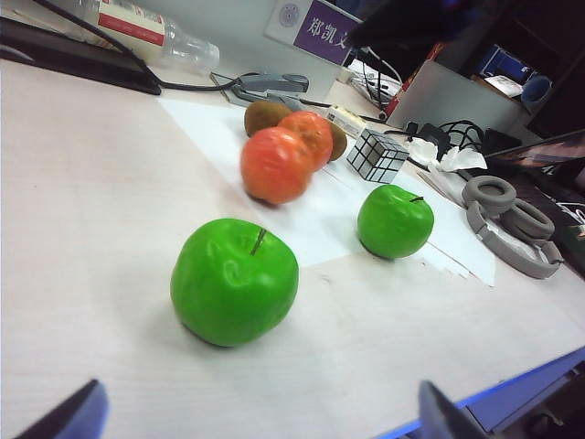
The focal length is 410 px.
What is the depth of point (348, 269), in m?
0.42
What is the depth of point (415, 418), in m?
0.30
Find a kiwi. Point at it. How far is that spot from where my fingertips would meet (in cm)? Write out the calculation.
Where the fingertips would meet: pixel (259, 387), depth: about 9.5 cm
Kiwi: pixel (262, 114), depth: about 53.6 cm
Forward = object depth - fingertip depth = 53.6 - 9.5 = 44.1 cm
Right of the fingertips: about -3.9 cm
Down from the fingertips: about -17.5 cm
Distance = sqrt(forward^2 + right^2 + down^2) = sqrt(44.1^2 + (-3.9)^2 + (-17.5)^2) = 47.6 cm
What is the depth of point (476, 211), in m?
0.69
